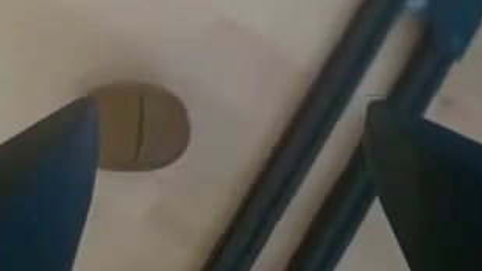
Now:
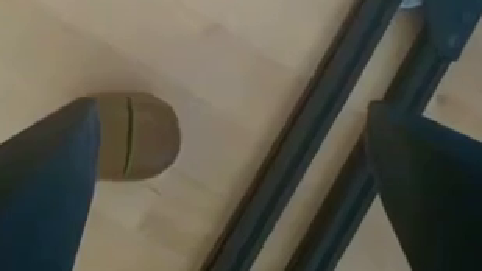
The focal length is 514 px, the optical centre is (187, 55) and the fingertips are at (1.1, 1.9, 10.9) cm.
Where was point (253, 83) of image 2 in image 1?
[261, 78]
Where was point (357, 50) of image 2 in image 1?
[364, 48]
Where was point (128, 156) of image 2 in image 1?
[139, 145]
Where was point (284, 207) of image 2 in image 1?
[287, 205]
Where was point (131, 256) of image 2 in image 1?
[137, 249]
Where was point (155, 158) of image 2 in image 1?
[164, 149]
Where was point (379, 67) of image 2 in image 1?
[384, 66]
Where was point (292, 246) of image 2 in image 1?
[293, 245]
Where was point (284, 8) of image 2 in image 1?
[293, 5]
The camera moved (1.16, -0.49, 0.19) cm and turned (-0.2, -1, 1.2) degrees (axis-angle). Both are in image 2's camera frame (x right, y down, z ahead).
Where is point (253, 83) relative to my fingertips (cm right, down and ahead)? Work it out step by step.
In image 1: (261, 78)
Lens distortion: small
Without the rotation = (261, 78) rotated by (0.2, 1, -1.2) degrees = (271, 75)
Disparity in x = 271 - 253 = 18 px
Pixels from centre = 271 - 187 = 84 px
Depth = (focal length * move right - pixels from centre * move ahead) / disparity = (514 * 1.16 - 84 * 0.19) / 18 = (596.24 - 15.96) / 18 = 580.28 / 18 = 32.2 cm
Right of the camera = (x - centre x) * depth / focal length = (253 - 187) * 32.2 / 514 = 4.1 cm
Down from the camera = (y - centre y) * depth / focal length = (83 - 55) * 32.2 / 514 = 1.8 cm
From the fingertips = (right, down, depth) - fingertips = (4.1, 1.8, 32.2) - (1.1, 1.9, 10.9) = (3.0, -0.1, 21.3) cm
Would closing now pinch that exact spot? no
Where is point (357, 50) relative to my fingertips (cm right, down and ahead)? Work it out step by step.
In image 1: (364, 48)
Lens distortion: small
Without the rotation = (364, 48) rotated by (0.2, 1, -1.2) degrees = (374, 42)
Disparity in x = 374 - 357 = 17 px
Pixels from centre = 374 - 187 = 187 px
Depth = (focal length * move right - pixels from centre * move ahead) / disparity = (514 * 1.16 - 187 * 0.19) / 17 = (596.24 - 35.53) / 17 = 560.71 / 17 = 33.0 cm
Right of the camera = (x - centre x) * depth / focal length = (357 - 187) * 33.0 / 514 = 10.9 cm
Down from the camera = (y - centre y) * depth / focal length = (50 - 55) * 33.0 / 514 = -0.3 cm
From the fingertips = (right, down, depth) - fingertips = (10.9, -0.3, 33.0) - (1.1, 1.9, 10.9) = (9.8, -2.2, 22.1) cm
Would closing now pinch that exact spot? no
